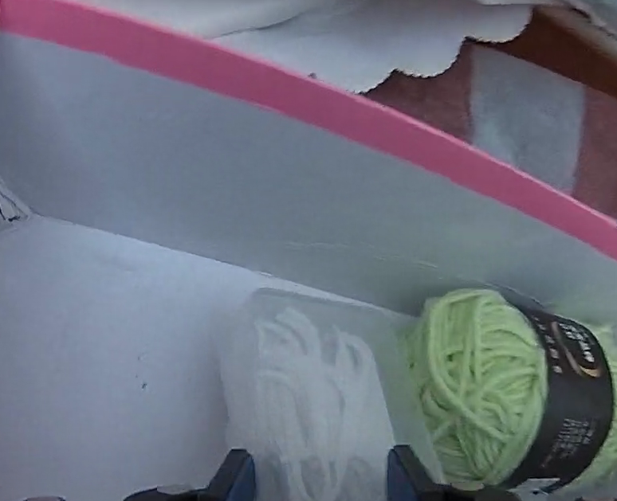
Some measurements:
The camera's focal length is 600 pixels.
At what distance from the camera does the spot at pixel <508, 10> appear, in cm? The spot at pixel <508, 10> sits about 22.0 cm away.
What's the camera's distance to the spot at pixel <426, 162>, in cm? About 16.9 cm.
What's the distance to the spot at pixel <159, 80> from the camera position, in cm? Around 14.6 cm.
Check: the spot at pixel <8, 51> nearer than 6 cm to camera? No.
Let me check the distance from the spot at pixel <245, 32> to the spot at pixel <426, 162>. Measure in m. Around 0.121 m, point to point.
